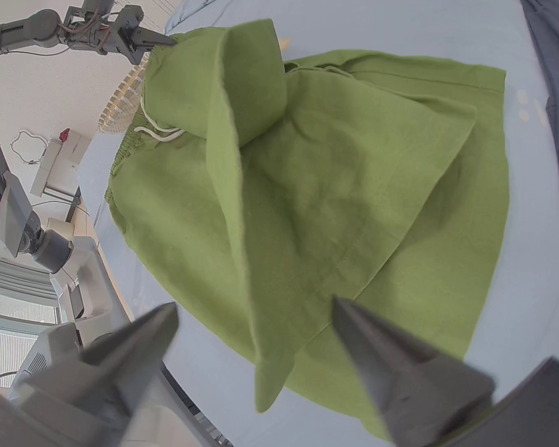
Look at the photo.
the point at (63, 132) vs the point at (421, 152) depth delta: 1.647 m
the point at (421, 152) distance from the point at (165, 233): 0.231 m
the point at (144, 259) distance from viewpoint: 0.214 m
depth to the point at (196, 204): 0.198 m
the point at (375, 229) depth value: 0.123 m
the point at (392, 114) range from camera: 0.114 m
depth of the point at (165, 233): 0.209 m
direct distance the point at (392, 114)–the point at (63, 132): 3.451 m
